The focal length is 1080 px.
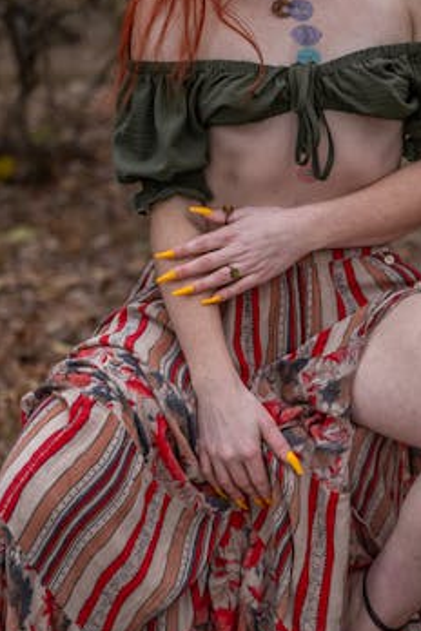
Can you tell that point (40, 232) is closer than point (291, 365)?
No

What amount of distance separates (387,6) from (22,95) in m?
5.01

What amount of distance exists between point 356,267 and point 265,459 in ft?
1.28

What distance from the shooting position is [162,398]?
175cm

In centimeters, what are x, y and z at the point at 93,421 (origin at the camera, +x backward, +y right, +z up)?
(-159, -17, -16)

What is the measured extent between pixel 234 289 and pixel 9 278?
3.48m

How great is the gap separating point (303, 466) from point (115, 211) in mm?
4671

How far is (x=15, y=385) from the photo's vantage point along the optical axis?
3.78 meters

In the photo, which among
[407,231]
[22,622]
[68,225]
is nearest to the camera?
[22,622]

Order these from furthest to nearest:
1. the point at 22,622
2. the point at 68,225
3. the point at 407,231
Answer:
the point at 68,225 > the point at 407,231 > the point at 22,622

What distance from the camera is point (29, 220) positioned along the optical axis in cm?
622

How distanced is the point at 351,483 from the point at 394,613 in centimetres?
22

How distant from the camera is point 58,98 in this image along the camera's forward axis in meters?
9.68

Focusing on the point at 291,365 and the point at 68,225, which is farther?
the point at 68,225

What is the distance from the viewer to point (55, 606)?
1633 millimetres

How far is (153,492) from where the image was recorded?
1672 millimetres

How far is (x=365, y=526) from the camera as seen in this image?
1832mm

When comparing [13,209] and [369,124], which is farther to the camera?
[13,209]

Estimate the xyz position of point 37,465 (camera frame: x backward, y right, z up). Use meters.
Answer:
(-1.55, -0.25, -0.21)

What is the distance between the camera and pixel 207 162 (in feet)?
6.27

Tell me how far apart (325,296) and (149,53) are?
1.73ft

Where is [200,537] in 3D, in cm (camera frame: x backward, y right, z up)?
(-174, -2, -36)

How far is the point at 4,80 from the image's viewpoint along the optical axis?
9.79m
